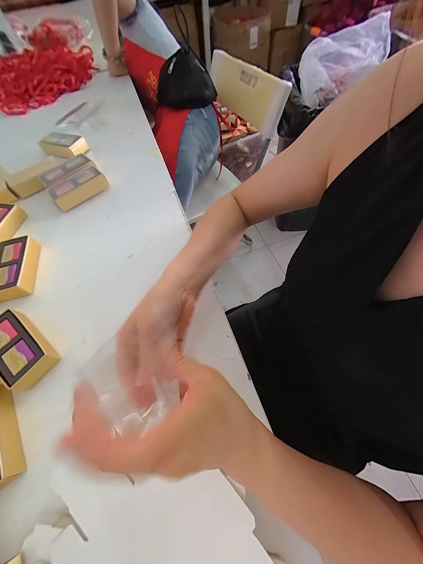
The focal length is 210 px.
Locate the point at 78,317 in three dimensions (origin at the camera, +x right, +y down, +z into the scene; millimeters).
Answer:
(-215, 57, 339)

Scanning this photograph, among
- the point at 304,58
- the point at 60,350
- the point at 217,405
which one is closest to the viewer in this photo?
the point at 217,405

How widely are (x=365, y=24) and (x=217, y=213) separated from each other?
3.362 feet

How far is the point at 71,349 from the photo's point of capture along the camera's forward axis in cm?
31.5

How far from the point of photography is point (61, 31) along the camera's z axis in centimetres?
88.3

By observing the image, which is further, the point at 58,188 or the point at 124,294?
the point at 58,188

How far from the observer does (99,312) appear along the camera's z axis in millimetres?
343

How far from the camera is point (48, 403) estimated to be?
0.910ft

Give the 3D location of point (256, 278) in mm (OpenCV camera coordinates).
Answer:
(247, -19, 1160)

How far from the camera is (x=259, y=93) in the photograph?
0.726 m

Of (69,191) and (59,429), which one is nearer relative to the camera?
(59,429)

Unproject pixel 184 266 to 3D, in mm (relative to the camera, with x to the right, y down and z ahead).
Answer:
(-33, -18, 253)

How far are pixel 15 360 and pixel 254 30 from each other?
2.852 metres

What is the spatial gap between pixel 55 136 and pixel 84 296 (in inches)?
19.94

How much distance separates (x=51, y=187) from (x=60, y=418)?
448 millimetres

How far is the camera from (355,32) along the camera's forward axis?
744 millimetres

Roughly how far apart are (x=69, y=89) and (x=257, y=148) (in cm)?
91.6

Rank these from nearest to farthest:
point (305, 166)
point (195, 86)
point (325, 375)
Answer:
point (305, 166)
point (325, 375)
point (195, 86)

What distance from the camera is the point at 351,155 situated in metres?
0.216

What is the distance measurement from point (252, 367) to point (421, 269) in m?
0.355

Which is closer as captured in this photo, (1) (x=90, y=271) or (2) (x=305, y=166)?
(2) (x=305, y=166)

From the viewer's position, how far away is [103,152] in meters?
0.566

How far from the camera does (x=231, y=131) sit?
42.55 inches
